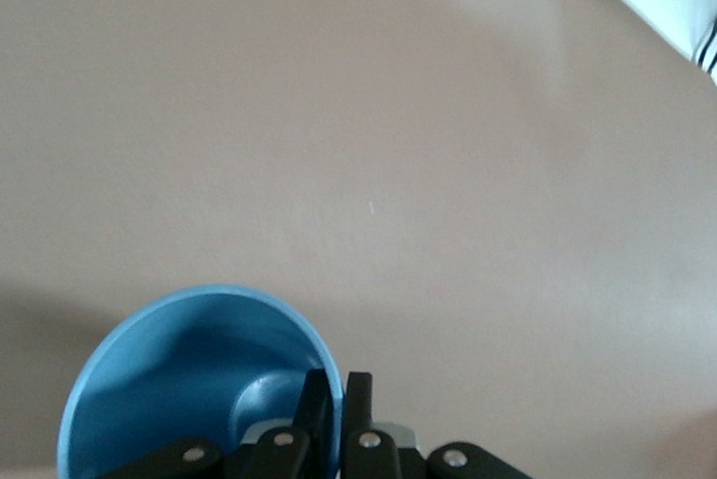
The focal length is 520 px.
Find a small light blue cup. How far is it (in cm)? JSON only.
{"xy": [212, 361], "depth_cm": 18.2}
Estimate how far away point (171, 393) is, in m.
0.170
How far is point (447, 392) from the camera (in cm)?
39.3
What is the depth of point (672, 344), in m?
0.625
